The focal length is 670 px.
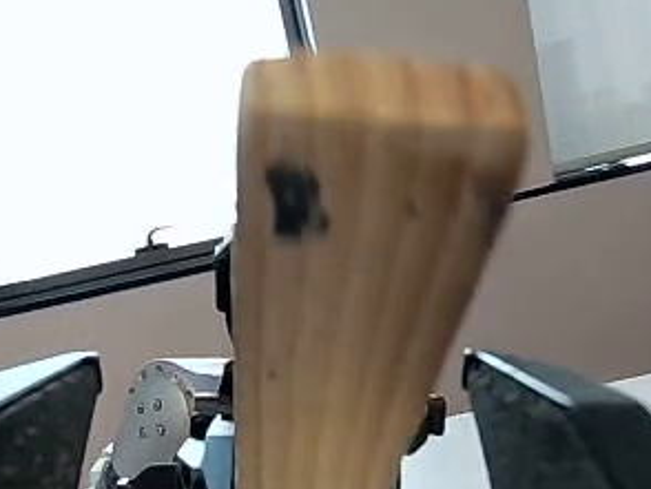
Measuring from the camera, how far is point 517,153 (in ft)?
0.253

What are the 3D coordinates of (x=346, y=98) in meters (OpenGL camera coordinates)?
(0.002, 0.016, -0.075)

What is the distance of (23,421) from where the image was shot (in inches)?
2.95

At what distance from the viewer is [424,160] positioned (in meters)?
0.076

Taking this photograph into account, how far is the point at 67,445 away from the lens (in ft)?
0.281

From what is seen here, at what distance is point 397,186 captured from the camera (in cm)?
7.8

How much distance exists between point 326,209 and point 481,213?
18 millimetres

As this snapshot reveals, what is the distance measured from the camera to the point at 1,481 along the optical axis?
6.9 cm

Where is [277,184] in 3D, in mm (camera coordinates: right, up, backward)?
(-5, 7, -78)

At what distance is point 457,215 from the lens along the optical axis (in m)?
0.080

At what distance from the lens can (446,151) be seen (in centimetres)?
7.6

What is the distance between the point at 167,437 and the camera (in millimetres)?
309

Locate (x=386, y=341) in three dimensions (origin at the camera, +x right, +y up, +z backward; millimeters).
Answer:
(8, -14, -93)

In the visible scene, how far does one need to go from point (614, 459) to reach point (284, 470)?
64 mm
